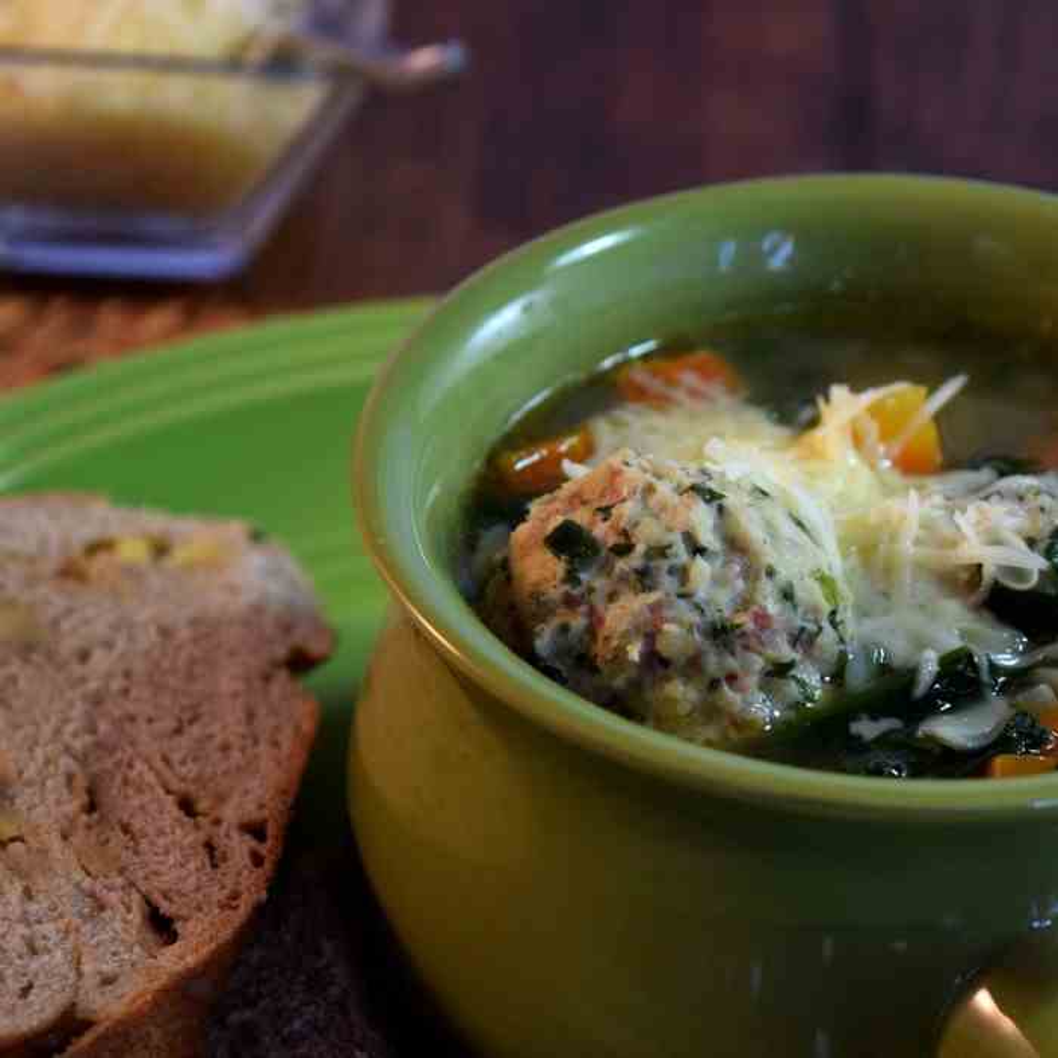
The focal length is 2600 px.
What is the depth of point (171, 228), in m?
0.513
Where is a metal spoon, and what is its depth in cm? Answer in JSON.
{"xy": [377, 59], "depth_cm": 55.0}
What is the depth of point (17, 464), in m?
0.420
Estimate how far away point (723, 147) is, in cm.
57.3
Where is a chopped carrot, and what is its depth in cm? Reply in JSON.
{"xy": [674, 375], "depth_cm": 36.1}
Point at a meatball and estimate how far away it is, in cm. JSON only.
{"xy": [680, 596], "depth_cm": 29.4}
